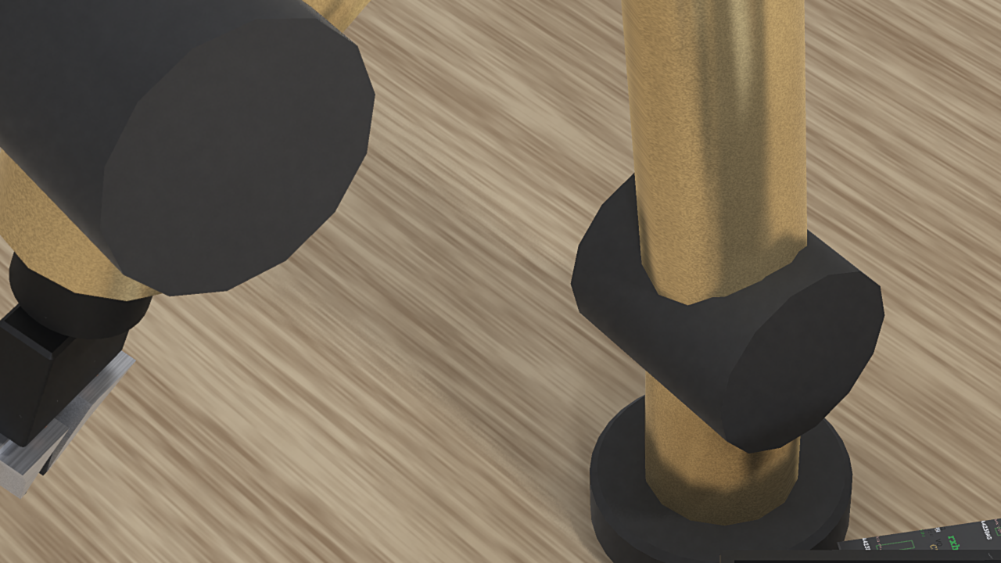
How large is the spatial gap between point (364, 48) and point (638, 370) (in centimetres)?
33.9

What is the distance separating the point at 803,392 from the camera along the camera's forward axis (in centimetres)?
124.2

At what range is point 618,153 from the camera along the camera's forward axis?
1580 mm

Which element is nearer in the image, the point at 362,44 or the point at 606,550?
the point at 606,550

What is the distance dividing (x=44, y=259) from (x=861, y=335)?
1.634 ft

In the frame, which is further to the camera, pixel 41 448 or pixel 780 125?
pixel 780 125

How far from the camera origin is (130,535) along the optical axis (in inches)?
54.02

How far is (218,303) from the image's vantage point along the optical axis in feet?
4.915

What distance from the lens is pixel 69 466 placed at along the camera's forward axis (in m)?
1.410

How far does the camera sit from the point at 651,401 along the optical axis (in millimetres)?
1290

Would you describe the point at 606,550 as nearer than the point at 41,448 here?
No

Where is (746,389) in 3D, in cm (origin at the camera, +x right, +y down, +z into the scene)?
(11.5, 5.1, 120.8)

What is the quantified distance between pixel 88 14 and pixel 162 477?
0.624 m

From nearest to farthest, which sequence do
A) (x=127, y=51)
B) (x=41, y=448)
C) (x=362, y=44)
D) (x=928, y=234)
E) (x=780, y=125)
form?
1. (x=127, y=51)
2. (x=41, y=448)
3. (x=780, y=125)
4. (x=928, y=234)
5. (x=362, y=44)

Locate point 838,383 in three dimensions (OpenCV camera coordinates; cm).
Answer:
(16.5, 5.0, 125.8)

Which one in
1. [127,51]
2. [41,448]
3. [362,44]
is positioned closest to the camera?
[127,51]

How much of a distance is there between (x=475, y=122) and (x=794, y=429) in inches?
16.60

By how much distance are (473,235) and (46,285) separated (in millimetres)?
646

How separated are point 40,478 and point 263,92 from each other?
63.7 cm

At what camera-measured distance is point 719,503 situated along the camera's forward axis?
130.5 cm

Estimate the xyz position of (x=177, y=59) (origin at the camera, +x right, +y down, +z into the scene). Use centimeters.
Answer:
(-9.9, -6.8, 78.5)

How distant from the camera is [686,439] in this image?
128.0 centimetres

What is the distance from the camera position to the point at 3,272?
152.4cm
